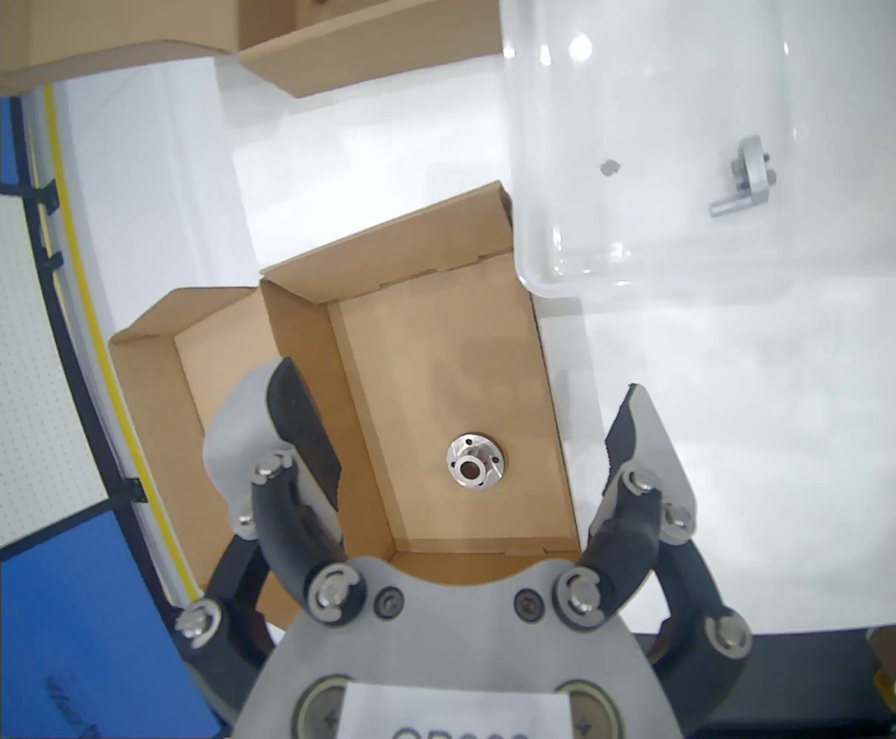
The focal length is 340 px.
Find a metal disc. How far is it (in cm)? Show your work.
Location: (475, 460)
Endpoints: (475, 434), (475, 488)
Size in the image = 488 - 434 = 54 px
True size ≈ 4.8 cm
Depth = focal length · true size / size in the image = 340 · 4.8 / 54 = 30.2 cm
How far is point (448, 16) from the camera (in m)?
0.21
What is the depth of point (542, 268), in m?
0.19
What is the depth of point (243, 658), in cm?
6.3
